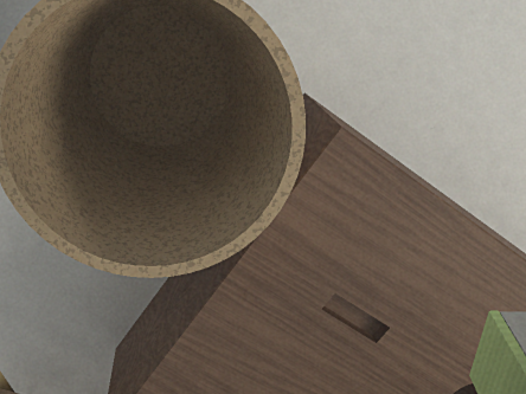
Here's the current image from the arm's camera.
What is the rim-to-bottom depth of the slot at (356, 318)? about 0.4 cm
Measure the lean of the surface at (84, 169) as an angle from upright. about 5°
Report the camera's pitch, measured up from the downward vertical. about 21°
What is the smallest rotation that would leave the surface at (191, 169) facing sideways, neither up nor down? about 7°
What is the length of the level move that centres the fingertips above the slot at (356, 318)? about 7.1 cm
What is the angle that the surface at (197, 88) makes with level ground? about 0°
